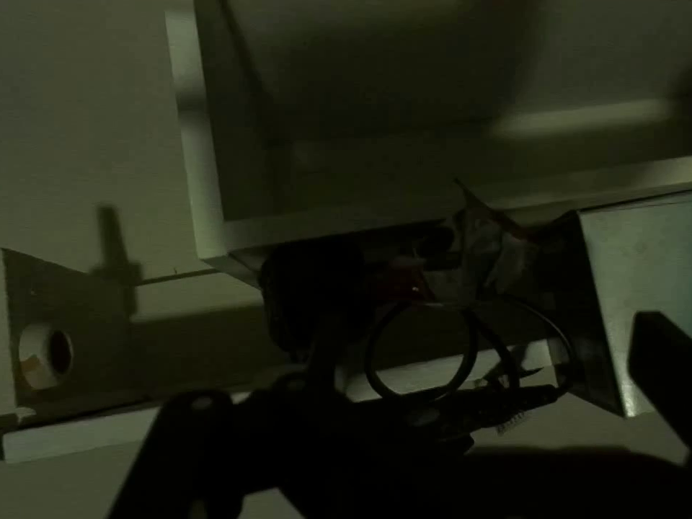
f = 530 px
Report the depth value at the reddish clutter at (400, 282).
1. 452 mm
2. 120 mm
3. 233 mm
3

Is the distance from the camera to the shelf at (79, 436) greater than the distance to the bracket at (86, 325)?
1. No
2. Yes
1

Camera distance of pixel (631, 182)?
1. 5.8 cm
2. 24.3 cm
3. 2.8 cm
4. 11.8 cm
2

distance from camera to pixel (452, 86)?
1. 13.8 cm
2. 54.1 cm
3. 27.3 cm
2

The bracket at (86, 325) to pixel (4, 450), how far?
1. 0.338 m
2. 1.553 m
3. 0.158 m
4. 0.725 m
3

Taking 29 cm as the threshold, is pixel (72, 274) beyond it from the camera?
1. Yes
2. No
1

